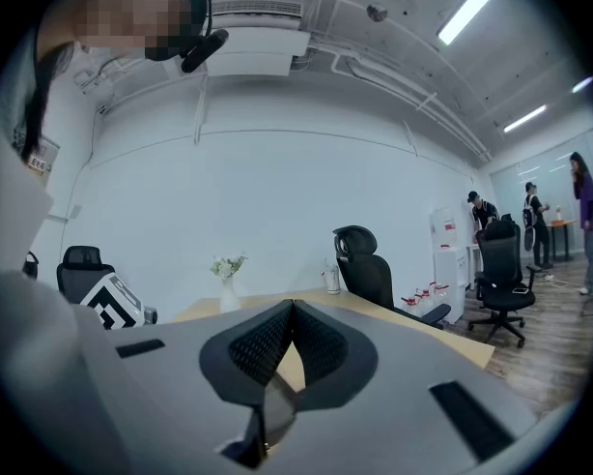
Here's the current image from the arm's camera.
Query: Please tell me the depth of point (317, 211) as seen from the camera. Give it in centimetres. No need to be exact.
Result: around 112 centimeters
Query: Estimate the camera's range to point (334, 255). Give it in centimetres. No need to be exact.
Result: around 111 centimeters
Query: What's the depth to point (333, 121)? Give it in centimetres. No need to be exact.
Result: around 125 centimeters
